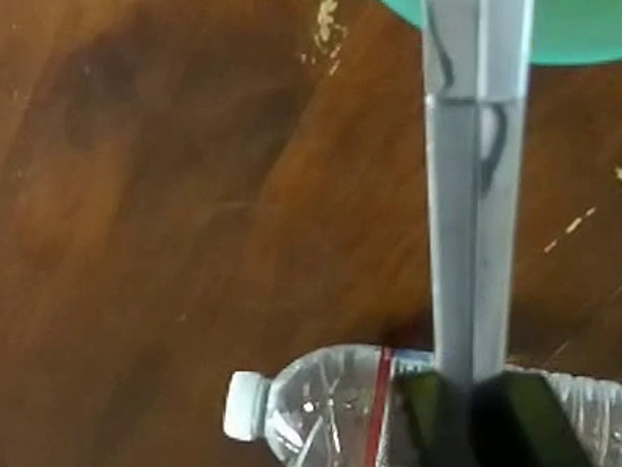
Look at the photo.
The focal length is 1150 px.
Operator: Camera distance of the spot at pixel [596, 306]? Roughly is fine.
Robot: 0.45 m
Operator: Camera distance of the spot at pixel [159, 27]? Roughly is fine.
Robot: 0.39 m
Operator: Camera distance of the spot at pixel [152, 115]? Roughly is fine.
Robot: 0.42 m
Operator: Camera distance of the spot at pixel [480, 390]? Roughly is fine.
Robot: 0.16 m
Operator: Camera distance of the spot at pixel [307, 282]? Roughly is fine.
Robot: 0.47 m
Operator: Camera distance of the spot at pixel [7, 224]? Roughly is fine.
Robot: 0.47 m
